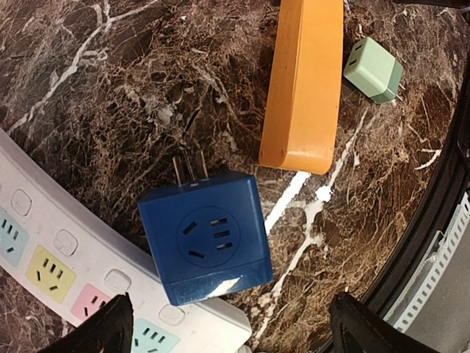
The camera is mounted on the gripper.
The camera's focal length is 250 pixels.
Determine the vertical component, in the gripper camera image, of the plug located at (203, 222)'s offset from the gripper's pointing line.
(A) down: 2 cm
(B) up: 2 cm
B
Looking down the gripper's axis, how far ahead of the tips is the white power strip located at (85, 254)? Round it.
4 cm
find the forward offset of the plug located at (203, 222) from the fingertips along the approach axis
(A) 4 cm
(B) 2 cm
A
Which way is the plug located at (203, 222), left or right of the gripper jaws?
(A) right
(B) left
B
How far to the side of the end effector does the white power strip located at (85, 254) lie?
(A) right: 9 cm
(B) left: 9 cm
B
